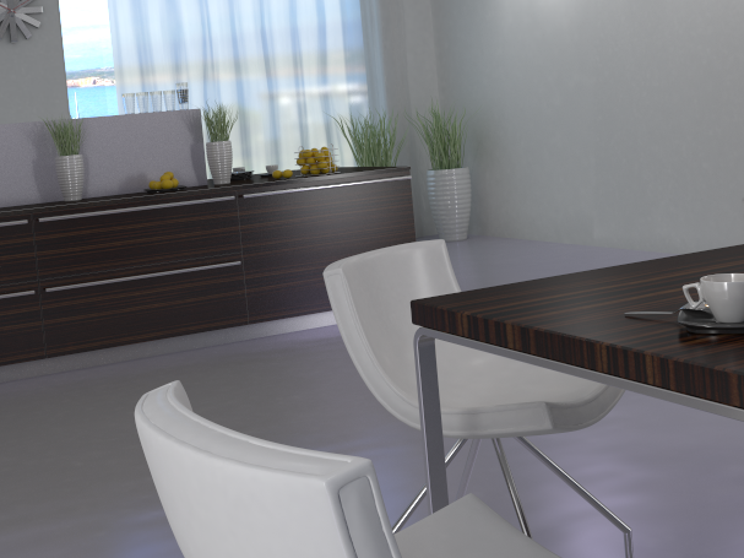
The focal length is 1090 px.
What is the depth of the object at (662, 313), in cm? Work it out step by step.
Opposite edges: (625, 316), (708, 306)
Physical size ≈ 13.1 cm
Apparent size = √((708 - 625)² + (316 - 306)²) = 84 px
Depth = focal length · physical size / apparent size = 1090 · 13.1 / 84 = 170.0 cm
